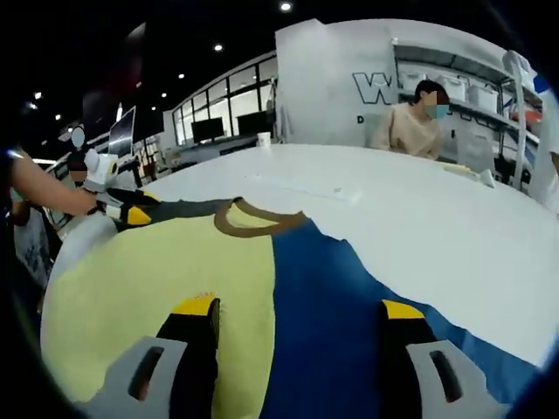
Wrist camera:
Q1. Q: distance between the point at [330, 298] and the point at [348, 73] in cm?
A1. 270.0

Q2. As seen in the photo, which lies farther from the camera: the point at [168, 291] or the point at [363, 175]?
A2. point at [363, 175]

Q3. Which would the camera see as farther away: the point at [330, 298] or the point at [208, 279]?
A3. point at [208, 279]

Q4. Which is further into the scene, the point at [182, 216] or the point at [358, 226]?
A4. point at [182, 216]

